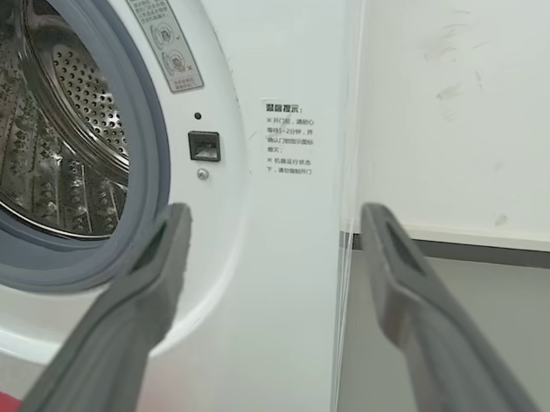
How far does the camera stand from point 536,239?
89.0 centimetres

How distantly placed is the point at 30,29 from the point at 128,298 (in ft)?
2.639

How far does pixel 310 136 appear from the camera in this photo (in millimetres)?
266

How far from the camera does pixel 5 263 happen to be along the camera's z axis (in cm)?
42.9

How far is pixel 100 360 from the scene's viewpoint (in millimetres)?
69

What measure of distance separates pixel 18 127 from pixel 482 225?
901 millimetres

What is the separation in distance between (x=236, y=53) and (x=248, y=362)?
26.3 centimetres

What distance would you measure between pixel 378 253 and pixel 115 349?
57 millimetres

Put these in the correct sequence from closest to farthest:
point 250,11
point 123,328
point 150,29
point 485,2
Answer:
point 123,328 → point 250,11 → point 150,29 → point 485,2

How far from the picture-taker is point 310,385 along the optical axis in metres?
0.380

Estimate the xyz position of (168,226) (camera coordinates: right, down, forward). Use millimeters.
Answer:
(-25, 5, 100)

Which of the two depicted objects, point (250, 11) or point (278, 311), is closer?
point (250, 11)

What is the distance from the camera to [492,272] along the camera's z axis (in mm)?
920

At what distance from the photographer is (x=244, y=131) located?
273 millimetres

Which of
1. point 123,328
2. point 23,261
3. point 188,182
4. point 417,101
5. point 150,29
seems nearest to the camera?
point 123,328

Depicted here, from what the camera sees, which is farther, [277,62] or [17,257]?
[17,257]

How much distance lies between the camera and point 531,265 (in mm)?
919

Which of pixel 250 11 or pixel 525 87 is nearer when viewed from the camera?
pixel 250 11

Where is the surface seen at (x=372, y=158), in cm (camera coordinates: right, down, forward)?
(20.4, -10.2, 90.9)

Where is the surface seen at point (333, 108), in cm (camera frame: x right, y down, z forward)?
(3.4, -5.8, 25.5)

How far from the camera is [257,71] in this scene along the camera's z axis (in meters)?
0.252

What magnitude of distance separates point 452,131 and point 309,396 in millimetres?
636

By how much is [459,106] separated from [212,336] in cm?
67.1
